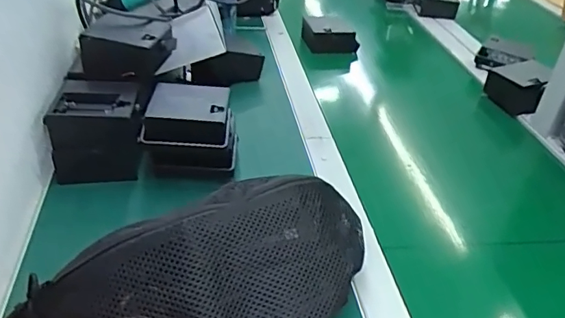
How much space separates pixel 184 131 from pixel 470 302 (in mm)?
802

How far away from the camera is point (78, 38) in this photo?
1.928 ft

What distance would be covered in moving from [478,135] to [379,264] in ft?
1.705

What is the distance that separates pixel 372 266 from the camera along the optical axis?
0.448 metres

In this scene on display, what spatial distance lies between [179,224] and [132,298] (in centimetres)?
5.9

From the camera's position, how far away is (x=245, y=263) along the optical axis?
37.6cm

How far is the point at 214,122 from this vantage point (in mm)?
528

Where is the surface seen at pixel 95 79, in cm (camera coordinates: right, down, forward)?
(-21.4, -9.1, 57.6)

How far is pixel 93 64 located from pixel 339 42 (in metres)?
0.476

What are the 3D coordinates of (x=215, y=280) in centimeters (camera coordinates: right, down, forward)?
(-4.9, 8.8, 36.3)

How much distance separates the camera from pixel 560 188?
0.797m

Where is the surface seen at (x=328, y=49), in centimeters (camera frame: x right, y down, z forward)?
(8.8, -20.6, 95.0)

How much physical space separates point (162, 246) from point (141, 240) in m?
0.018

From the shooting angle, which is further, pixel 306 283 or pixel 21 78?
pixel 21 78

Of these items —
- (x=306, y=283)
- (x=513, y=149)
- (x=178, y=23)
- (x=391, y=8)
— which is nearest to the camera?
(x=306, y=283)

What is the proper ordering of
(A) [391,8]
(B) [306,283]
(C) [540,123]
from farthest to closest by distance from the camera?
(A) [391,8]
(C) [540,123]
(B) [306,283]

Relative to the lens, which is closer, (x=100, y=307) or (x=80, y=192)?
(x=100, y=307)

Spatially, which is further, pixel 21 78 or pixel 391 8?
pixel 391 8

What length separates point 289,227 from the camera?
0.401 metres

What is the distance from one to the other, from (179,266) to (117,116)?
0.227 meters

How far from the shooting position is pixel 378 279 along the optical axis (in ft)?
1.450

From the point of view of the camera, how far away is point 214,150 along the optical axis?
21.47 inches

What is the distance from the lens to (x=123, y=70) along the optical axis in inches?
22.72
